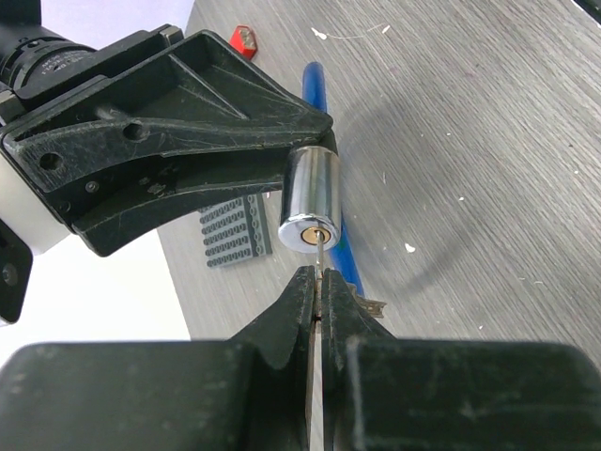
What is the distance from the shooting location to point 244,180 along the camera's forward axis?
19.6 centimetres

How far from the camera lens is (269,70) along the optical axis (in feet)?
1.567

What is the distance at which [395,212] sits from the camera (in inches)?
13.57

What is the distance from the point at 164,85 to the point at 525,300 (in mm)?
251

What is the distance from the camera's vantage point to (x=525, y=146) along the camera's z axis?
254mm

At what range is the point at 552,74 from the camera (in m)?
0.238

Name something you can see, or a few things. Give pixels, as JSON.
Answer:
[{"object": "key", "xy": [320, 256]}]

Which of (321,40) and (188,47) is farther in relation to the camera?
(321,40)

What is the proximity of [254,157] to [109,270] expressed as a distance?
681 mm

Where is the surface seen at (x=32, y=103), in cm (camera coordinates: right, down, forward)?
(-10.7, -4.9, 16.8)

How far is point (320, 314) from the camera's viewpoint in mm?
104

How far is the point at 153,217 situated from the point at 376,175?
213mm

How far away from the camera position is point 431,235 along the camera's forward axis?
0.317 meters

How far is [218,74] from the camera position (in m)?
0.199

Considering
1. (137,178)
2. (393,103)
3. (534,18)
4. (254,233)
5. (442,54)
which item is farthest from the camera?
(254,233)

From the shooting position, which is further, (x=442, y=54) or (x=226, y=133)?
(x=442, y=54)

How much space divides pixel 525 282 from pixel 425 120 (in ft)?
0.461

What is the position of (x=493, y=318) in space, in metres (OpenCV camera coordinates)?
(0.138, 0.067, 0.280)
